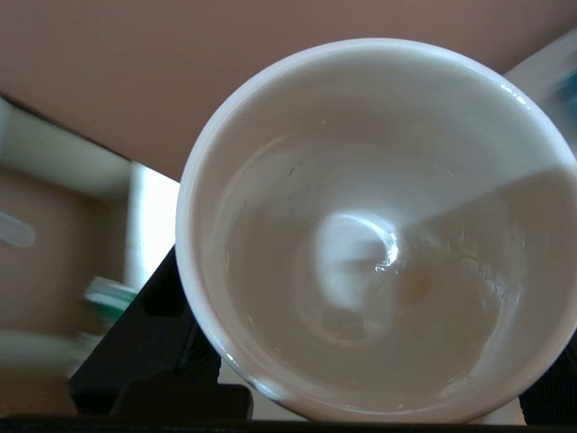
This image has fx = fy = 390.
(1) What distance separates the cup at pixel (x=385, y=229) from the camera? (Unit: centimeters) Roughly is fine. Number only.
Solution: 14
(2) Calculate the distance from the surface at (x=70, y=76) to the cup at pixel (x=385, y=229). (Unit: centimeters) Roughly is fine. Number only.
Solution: 34
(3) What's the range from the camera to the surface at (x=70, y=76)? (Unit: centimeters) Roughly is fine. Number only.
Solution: 36
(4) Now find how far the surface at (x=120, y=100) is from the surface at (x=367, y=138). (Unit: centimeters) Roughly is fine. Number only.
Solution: 34
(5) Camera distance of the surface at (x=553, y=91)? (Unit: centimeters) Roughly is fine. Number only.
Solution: 33
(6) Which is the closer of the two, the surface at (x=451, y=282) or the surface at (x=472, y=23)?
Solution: surface at (x=451, y=282)
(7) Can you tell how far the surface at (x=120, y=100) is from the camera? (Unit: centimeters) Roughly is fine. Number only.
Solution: 39
